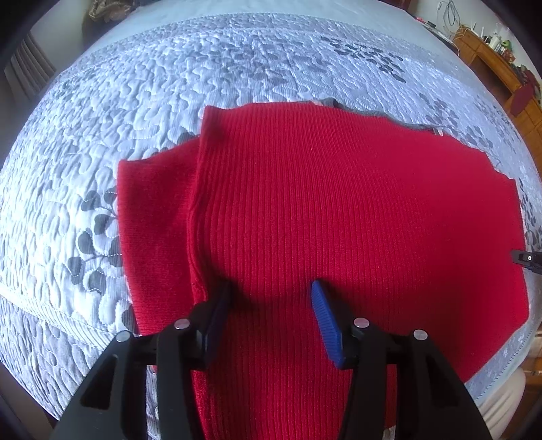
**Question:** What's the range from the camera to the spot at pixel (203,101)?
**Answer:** 17.8 centimeters

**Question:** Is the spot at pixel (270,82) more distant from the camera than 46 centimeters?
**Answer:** No

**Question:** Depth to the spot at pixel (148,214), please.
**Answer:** 11.6 centimeters

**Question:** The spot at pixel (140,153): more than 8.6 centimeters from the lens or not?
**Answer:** Yes

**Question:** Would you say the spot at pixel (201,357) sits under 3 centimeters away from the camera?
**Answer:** No

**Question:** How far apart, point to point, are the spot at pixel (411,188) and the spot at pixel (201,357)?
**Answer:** 17.7 centimeters

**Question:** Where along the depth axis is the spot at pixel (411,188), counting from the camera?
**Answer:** 13.8 centimeters

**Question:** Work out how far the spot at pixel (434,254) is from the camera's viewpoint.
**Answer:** 12.0 centimeters

